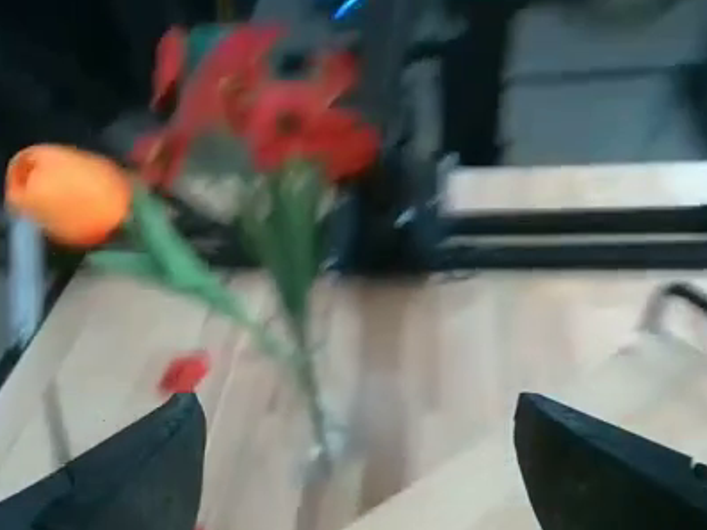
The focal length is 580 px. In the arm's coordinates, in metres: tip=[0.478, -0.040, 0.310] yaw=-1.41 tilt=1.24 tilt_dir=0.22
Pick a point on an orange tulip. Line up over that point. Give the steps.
Orange tulip: at (68, 189)
Where the gripper would land: below the picture
Offset right in the picture: about -0.105 m
Offset up in the picture: about 0.122 m
Picture right, in the arm's axes = (cos(yaw), sin(yaw)) = (cos(-1.41), sin(-1.41)) = (0.160, -0.987)
Picture up, in the arm's axes = (-sin(yaw), cos(yaw)) = (0.987, 0.160)
Move = offset right * picture right + offset up * picture up = -0.105 * (0.160, -0.987) + 0.122 * (0.987, 0.160) = (0.104, 0.123) m
Goal = tip + move = (0.478, -0.040) + (0.104, 0.123) = (0.582, 0.083) m
Distance to move = sqrt(0.104^2 + 0.123^2) = 0.161 m
Already lined up (within 0.02 m)? 0.161 >= 0.02, so no
